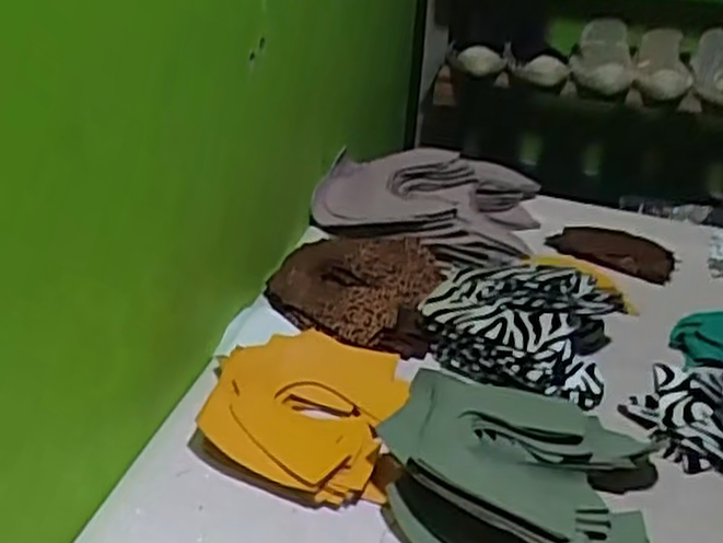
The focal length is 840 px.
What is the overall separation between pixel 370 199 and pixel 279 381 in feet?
1.141

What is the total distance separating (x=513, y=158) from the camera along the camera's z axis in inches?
63.02

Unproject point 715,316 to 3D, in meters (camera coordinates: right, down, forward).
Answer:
(0.373, 0.048, 0.919)

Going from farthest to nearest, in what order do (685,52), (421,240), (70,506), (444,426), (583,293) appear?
(685,52)
(421,240)
(583,293)
(444,426)
(70,506)

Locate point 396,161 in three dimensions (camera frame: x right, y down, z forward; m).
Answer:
(0.043, -0.138, 1.056)

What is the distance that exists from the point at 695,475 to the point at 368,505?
282 millimetres

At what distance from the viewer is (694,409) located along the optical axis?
77.1 centimetres

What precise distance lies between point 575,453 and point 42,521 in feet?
1.361

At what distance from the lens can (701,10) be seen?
1.459 m

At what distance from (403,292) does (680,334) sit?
0.287 metres

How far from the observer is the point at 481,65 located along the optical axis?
48.80 inches

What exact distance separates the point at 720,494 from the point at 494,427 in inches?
7.72

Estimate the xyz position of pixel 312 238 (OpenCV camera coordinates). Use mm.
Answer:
(-58, -39, 988)

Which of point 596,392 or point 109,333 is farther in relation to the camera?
point 596,392

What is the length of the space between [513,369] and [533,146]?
0.821 meters

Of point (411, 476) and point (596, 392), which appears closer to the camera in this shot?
point (411, 476)

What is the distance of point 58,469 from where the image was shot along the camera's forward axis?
0.597 m

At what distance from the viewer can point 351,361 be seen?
0.775 metres

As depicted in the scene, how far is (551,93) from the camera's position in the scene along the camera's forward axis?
127.8 cm

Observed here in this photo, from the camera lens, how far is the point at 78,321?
23.62 inches

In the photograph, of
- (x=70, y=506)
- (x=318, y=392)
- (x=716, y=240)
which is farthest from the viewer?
(x=716, y=240)

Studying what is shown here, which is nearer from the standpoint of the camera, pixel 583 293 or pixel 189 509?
pixel 189 509

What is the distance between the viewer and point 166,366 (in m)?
0.680
